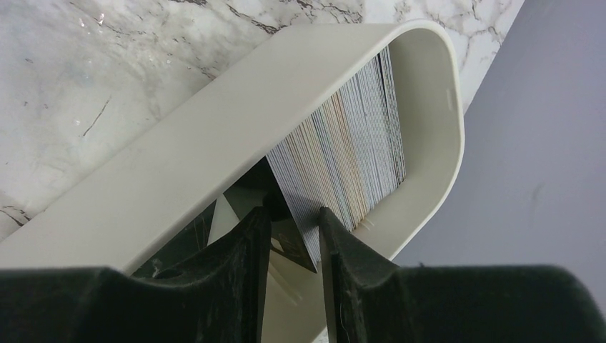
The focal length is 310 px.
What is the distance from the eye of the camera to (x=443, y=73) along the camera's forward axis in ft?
0.437

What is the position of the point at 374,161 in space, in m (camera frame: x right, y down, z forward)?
(0.036, -0.006, 0.157)

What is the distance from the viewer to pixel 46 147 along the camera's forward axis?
12.2 cm

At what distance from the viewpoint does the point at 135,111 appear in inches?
5.34

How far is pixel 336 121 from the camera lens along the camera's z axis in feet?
0.435

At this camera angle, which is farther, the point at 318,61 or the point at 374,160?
the point at 374,160

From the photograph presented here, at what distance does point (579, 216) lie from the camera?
9.68 inches

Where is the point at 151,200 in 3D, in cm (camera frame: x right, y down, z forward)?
(-4.7, 0.8, 9.5)

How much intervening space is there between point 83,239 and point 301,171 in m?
0.080

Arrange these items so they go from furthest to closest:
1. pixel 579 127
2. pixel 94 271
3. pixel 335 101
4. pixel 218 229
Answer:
1. pixel 579 127
2. pixel 218 229
3. pixel 335 101
4. pixel 94 271

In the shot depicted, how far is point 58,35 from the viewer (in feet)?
0.368

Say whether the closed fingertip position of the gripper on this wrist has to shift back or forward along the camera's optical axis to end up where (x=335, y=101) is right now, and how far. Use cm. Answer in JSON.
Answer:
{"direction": "back", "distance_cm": 2.1}

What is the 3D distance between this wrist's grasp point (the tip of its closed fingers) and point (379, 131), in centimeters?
5.7

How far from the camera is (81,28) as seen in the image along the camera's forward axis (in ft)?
0.378

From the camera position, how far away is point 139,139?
0.438 feet

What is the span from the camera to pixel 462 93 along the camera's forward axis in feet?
0.926

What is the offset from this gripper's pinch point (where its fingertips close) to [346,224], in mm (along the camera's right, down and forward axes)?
(28, 8, 15)

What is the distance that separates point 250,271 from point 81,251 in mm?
53

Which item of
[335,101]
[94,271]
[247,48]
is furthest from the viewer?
[247,48]

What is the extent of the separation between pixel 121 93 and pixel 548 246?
1.061 ft

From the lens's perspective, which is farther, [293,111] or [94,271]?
[293,111]

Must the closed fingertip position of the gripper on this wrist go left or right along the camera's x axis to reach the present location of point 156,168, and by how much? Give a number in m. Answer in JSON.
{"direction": "left", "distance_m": 0.046}

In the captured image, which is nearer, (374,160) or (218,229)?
(374,160)

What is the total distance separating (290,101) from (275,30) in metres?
0.077

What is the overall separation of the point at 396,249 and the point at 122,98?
0.145 metres

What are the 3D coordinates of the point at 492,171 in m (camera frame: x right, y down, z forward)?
(0.183, -0.001, 0.300)
